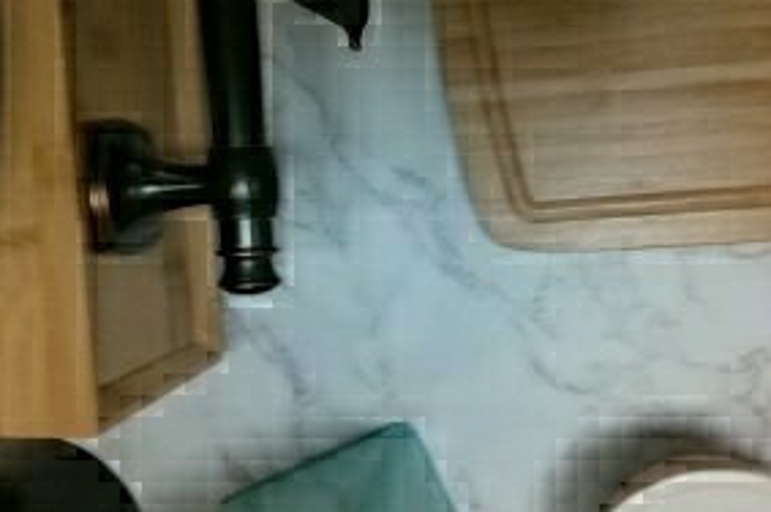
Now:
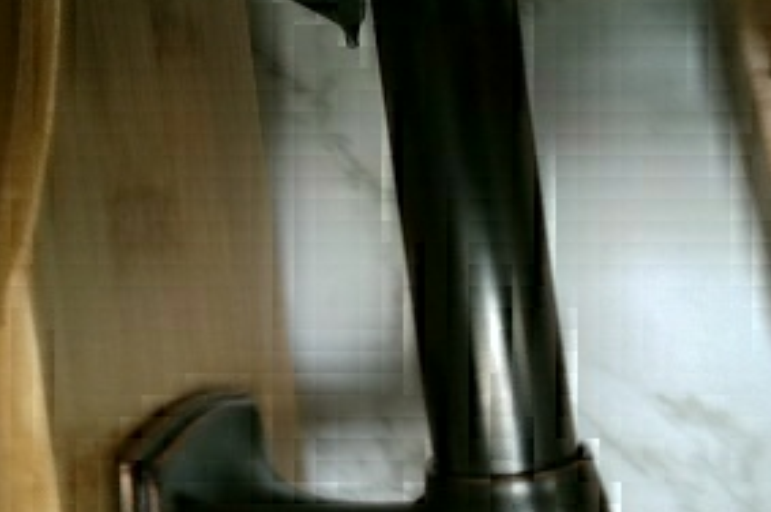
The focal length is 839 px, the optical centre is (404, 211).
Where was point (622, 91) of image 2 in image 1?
[390, 12]
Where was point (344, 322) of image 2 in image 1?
hidden
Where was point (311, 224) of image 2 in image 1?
hidden
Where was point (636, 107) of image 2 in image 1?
[396, 21]
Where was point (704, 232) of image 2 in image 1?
[423, 87]
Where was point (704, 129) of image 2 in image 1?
[427, 35]
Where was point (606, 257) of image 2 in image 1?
[375, 97]
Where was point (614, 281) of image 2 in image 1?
[379, 110]
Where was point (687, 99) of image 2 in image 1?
[421, 19]
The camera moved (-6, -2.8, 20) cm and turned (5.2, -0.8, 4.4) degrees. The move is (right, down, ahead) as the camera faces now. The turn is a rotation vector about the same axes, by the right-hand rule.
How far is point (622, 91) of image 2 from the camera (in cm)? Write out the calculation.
Same point in image 1: (390, 12)
Lens distortion: small
Corrected for the turn = (390, 12) rotated by (-5.2, 0.8, -4.4) degrees = (390, 92)
Shift in x = 390 − 622 = -232 px
Pixels from centre = 390 − 404 = -14 px
Depth = (focal length × move right − pixels from centre × move ahead) / shift = (839 × (-6) − (-14) × 20) / (-232) = (-5034 − (-280)) / (-232) = -4754 / (-232) = 20.5 cm
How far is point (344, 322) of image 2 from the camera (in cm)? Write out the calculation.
Same point in image 1: hidden, so can't triangulate
Estimated depth ≈ 21.4 cm
